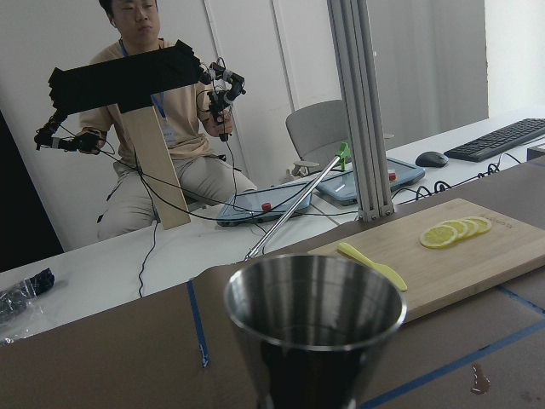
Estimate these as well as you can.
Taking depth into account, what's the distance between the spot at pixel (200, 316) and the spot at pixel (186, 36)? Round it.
The distance is about 2.2 m.

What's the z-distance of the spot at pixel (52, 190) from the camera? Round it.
2.4 m.

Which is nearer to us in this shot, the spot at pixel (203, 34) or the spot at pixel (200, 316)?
The spot at pixel (200, 316) is in front.

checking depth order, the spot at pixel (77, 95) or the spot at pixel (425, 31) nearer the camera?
The spot at pixel (77, 95) is closest.

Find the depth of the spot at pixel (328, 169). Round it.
The camera is 1.3 m from the spot at pixel (328, 169).

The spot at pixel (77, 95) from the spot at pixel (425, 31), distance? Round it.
Roughly 2.2 m in a straight line.

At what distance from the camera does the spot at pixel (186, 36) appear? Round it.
About 2.4 m.

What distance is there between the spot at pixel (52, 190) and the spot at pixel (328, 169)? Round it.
Estimated: 1.9 m.

